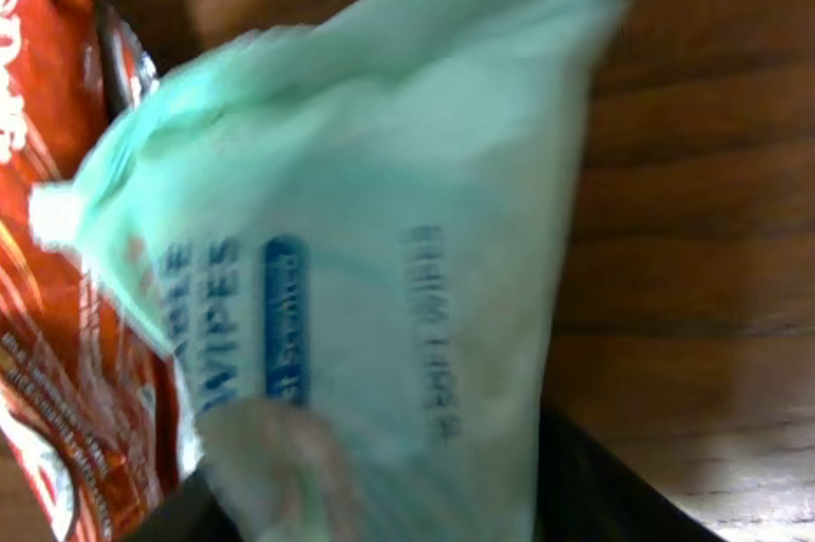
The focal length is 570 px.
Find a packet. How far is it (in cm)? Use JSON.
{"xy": [310, 214], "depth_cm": 6.8}
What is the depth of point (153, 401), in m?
0.107
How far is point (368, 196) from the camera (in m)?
0.069
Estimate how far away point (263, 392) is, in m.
0.064
